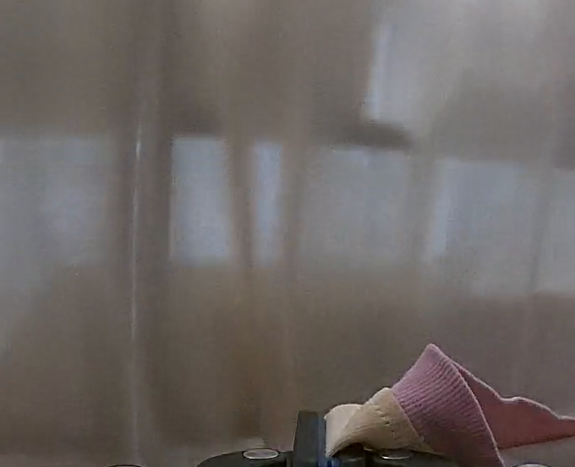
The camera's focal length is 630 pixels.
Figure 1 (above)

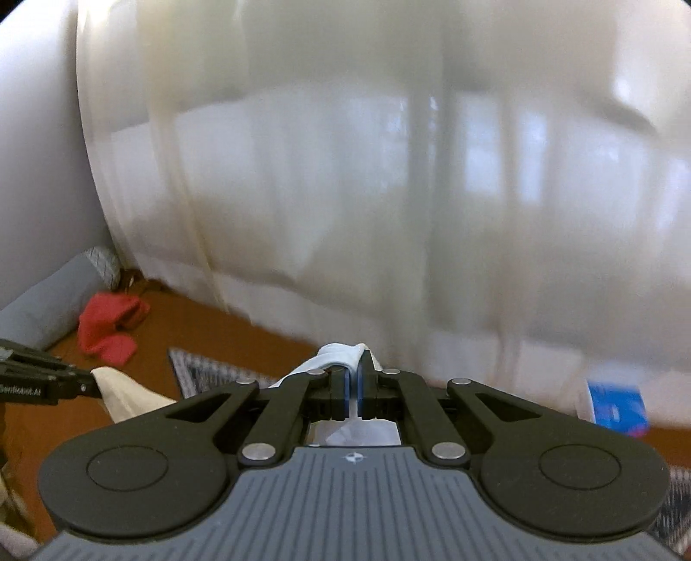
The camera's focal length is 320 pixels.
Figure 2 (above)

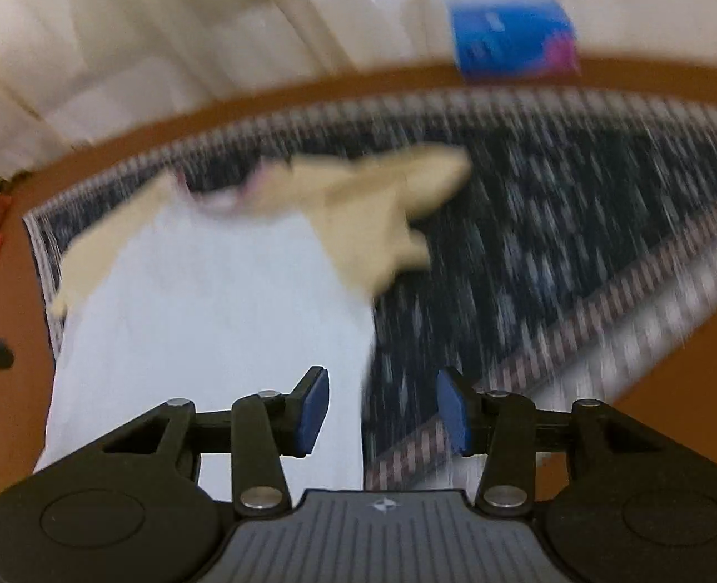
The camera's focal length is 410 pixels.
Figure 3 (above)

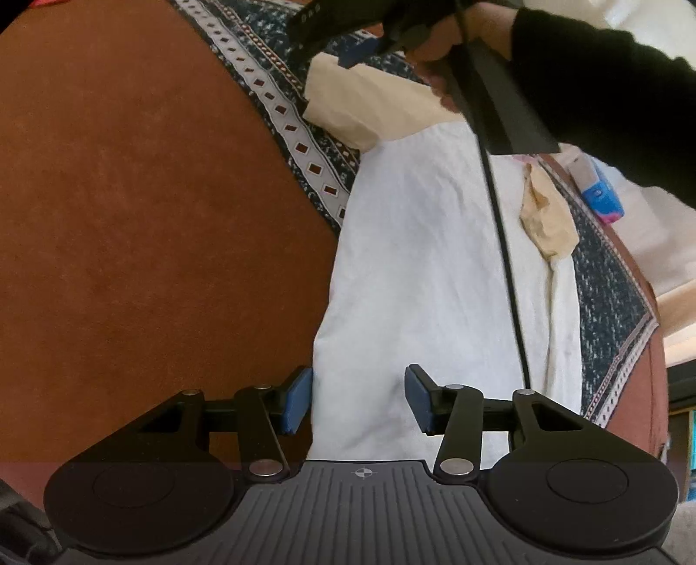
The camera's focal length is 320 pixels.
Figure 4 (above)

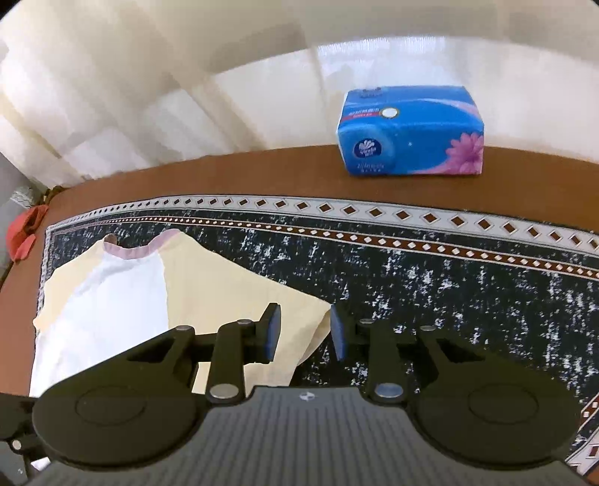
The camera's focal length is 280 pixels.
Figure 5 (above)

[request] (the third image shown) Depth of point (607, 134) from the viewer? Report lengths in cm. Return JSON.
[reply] {"answer_cm": 30.0}
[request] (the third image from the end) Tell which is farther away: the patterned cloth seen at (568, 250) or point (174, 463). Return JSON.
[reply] {"answer": "patterned cloth seen at (568, 250)"}
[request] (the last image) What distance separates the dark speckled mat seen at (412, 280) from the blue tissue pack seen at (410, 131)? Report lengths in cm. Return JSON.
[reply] {"answer_cm": 12.3}
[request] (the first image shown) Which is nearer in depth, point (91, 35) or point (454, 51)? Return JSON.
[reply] {"answer": "point (91, 35)"}
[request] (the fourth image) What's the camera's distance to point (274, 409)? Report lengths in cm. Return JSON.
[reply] {"answer_cm": 9.7}
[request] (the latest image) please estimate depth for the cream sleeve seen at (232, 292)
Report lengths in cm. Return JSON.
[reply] {"answer_cm": 22.7}
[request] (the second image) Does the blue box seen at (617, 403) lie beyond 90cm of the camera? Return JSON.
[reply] {"answer": false}
